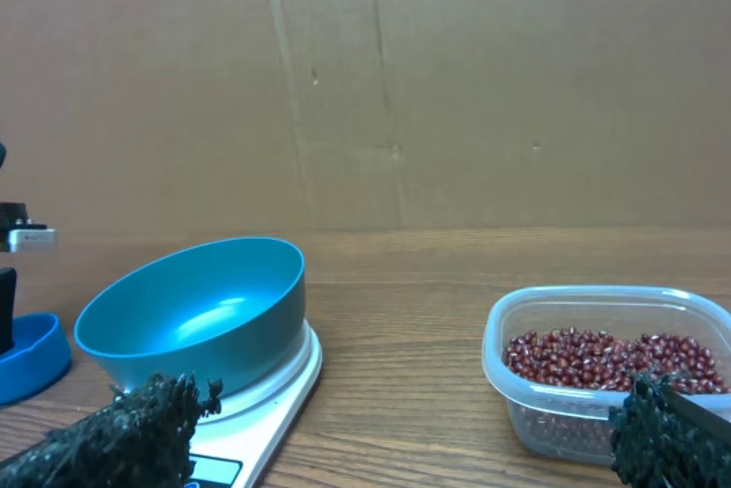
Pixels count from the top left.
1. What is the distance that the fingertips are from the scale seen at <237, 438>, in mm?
around 262mm
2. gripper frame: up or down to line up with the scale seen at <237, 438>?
down
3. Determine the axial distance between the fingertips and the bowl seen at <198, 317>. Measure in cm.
around 26.7cm
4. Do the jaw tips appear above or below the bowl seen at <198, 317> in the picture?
below
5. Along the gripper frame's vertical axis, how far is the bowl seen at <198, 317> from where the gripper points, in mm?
162mm down
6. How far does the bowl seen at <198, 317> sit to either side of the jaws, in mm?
202mm to the left
